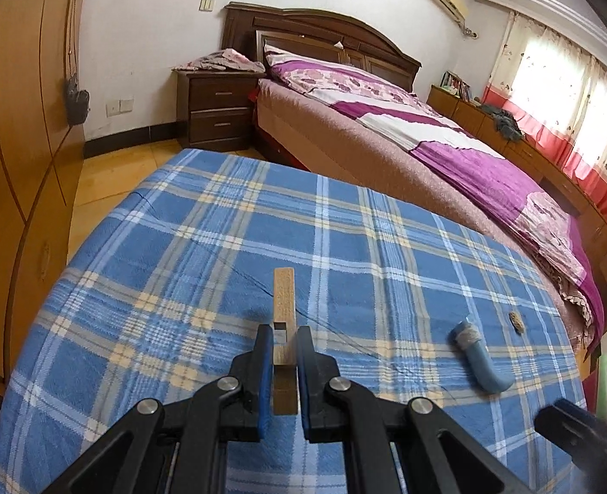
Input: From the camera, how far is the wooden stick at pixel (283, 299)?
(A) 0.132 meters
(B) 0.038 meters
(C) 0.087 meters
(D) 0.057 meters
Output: (A)
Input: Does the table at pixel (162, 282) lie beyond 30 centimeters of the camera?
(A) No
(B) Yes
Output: (A)
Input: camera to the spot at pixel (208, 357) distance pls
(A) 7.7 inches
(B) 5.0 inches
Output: (B)
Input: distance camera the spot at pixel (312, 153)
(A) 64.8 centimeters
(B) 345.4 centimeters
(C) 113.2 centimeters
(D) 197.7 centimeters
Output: (C)
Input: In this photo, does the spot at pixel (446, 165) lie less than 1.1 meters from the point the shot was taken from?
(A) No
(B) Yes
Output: (B)
